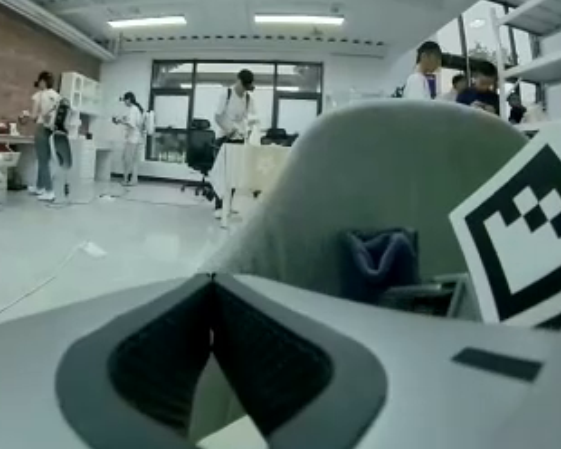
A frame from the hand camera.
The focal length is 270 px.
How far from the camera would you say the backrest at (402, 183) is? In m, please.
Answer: Depth: 0.27 m.
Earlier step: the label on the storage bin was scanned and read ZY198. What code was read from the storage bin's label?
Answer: The storage bin's label read ZY198.
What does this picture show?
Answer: It shows a bright indoor workspace with several people standing around, seen past a dark gripper and a large rounded greenish-grey object.
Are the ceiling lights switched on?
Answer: Yes, they are on.
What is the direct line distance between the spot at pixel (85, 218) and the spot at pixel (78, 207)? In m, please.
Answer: Estimated: 0.48 m.
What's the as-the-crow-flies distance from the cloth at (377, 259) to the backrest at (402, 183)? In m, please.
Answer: I'd say 0.08 m.
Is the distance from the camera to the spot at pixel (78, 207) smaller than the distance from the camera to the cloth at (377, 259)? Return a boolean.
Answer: False
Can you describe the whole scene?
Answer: A dark two-fingered gripper is in the foreground, with a large rounded greenish-grey object behind it and a black-and-white patterned marker to the right. Beyond that is a white-floored room where several people stand near tables and shelves. There are windows in the back wall and lights on the ceiling.
